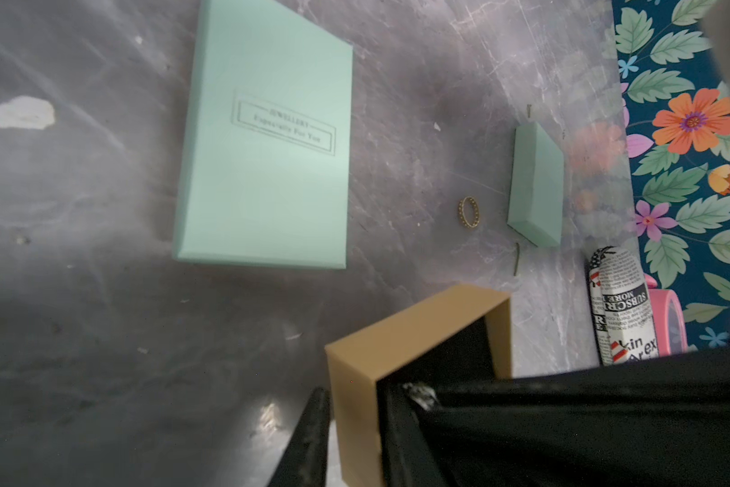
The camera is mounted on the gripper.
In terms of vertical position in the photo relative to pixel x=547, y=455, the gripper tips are further up.
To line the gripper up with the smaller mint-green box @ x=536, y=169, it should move 5 in to the right and 1 in up.
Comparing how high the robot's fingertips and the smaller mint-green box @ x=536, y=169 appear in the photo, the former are lower.
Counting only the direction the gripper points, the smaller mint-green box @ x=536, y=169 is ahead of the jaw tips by 6 in.
